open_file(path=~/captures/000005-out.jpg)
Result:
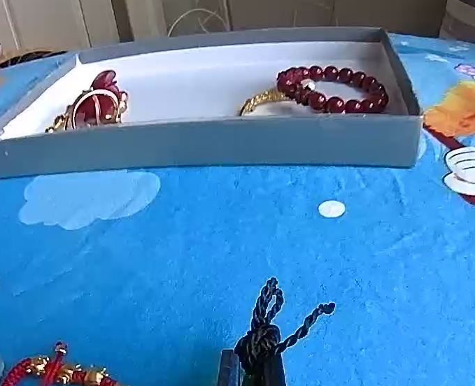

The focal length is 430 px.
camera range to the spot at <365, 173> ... 8.9 inches.
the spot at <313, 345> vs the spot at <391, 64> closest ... The spot at <313, 345>.
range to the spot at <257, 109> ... 11.6 inches.
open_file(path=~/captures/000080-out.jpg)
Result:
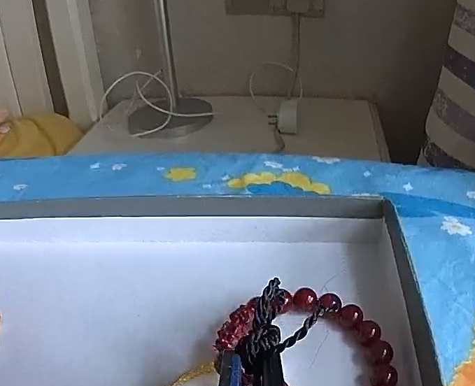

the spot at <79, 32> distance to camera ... 29.1 inches.
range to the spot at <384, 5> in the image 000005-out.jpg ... 32.8 inches.
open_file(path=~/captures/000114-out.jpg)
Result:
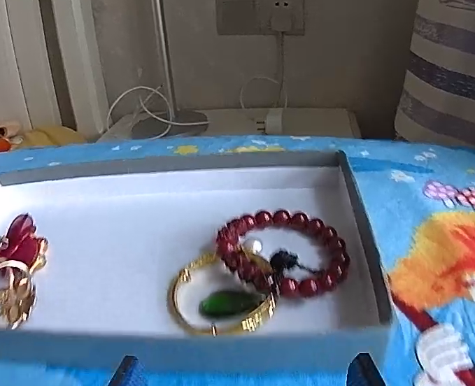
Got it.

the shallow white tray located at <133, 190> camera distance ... 12.9 inches.
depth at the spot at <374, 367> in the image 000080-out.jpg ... 6.5 inches.
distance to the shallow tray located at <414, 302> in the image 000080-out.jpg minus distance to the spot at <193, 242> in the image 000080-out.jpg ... -2.9 inches.
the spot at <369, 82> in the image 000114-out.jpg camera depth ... 33.3 inches.
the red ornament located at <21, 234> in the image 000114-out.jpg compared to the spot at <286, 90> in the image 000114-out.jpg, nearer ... The red ornament located at <21, 234> in the image 000114-out.jpg.
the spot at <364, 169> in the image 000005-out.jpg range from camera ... 9.0 inches.
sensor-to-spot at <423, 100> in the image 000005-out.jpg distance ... 11.4 inches.
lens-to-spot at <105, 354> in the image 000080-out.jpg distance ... 7.2 inches.
